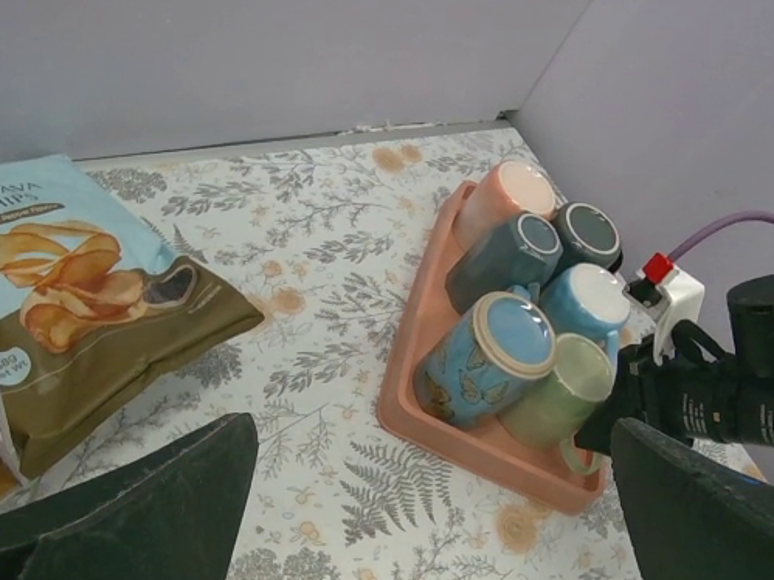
| forward TCP travel left to the chip bag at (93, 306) (centimeters) | 21.8 |
| the chip bag lateral side vs the fingertips | left |
